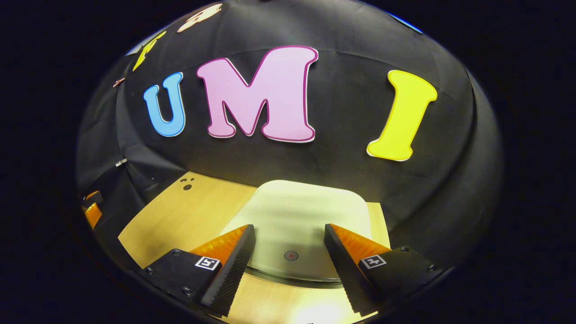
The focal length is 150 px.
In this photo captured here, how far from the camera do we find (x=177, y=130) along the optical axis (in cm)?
45.1

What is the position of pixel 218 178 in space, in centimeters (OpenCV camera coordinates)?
(-37.2, 6.5, 71.0)

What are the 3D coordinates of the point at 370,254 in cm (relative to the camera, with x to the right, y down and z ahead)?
(5.9, 7.2, 7.3)

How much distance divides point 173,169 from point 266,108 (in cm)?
82.5

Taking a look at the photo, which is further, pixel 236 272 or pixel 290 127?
pixel 290 127

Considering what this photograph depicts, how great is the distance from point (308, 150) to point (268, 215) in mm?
269

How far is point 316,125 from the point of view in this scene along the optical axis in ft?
1.168

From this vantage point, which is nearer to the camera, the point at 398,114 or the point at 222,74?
the point at 398,114

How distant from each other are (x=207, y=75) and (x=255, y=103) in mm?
199

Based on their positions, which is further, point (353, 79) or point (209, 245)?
point (353, 79)

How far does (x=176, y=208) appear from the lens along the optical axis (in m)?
0.499

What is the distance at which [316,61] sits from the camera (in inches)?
9.39

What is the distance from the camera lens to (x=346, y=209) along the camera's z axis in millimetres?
212

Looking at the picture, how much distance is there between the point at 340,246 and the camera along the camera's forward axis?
0.318ft

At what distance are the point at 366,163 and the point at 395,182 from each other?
17.2 cm

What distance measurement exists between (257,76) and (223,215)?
0.554m

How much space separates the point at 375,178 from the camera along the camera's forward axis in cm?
43.2

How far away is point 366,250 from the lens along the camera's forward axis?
82mm

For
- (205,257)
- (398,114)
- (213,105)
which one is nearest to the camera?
(205,257)

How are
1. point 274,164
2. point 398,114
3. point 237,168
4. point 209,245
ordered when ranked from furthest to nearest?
point 237,168
point 274,164
point 398,114
point 209,245

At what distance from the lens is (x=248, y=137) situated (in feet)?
1.412

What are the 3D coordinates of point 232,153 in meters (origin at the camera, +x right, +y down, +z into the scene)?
(-0.206, -0.058, 0.506)

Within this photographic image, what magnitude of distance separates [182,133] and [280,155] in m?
0.433
